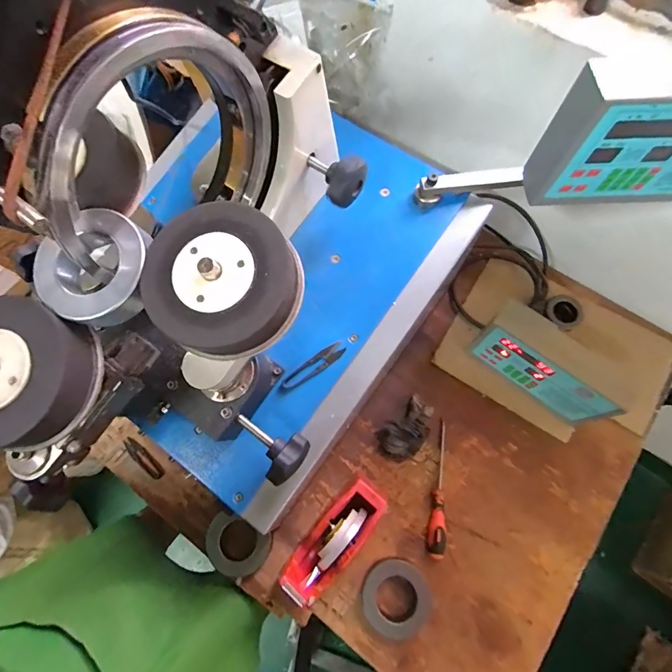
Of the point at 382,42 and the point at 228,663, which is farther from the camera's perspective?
the point at 382,42

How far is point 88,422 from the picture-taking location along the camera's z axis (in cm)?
43.7

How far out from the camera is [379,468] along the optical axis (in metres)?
0.692

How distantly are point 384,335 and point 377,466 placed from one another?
28.2 centimetres

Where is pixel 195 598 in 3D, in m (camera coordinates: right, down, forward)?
(-0.224, 0.419, 0.620)

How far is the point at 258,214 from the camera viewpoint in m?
0.344

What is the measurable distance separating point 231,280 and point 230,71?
21.2 centimetres

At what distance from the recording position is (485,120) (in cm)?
66.0

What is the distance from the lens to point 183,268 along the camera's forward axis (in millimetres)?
335

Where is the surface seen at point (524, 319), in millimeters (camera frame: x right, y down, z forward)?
(298, -25, 613)

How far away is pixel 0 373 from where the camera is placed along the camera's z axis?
1.079 feet

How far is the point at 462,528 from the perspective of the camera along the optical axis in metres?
0.649

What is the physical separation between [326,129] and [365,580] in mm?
670

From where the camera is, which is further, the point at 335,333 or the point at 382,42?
the point at 382,42

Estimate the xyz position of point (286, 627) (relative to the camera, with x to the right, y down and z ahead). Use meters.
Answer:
(-0.145, 0.854, 1.141)

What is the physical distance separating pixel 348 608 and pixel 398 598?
0.085 m

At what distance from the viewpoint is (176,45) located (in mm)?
296

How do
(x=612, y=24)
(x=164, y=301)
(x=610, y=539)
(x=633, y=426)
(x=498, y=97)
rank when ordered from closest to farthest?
(x=164, y=301), (x=612, y=24), (x=498, y=97), (x=633, y=426), (x=610, y=539)

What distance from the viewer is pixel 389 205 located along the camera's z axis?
569 mm

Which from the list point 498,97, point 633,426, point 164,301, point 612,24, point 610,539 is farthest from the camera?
point 610,539

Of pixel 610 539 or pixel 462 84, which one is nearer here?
pixel 462 84

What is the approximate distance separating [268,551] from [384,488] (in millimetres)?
218

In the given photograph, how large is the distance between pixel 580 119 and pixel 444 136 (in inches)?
14.63
